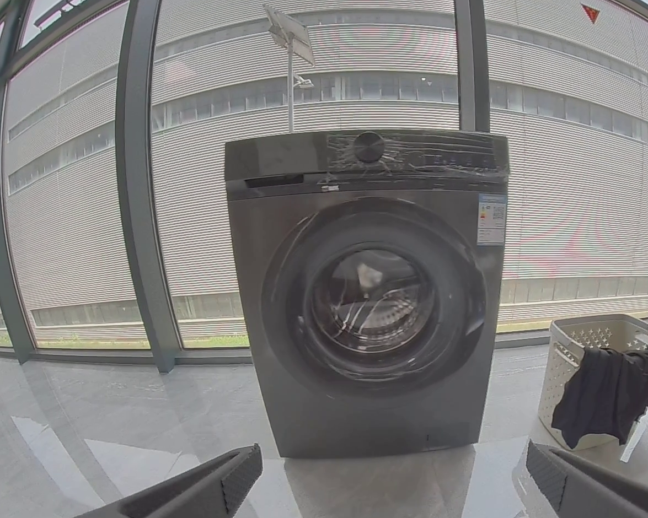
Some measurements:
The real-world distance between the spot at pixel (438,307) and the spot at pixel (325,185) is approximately 35.0 cm.
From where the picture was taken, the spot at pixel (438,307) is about 58.3 cm away.
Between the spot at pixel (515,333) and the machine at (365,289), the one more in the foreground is the machine at (365,289).
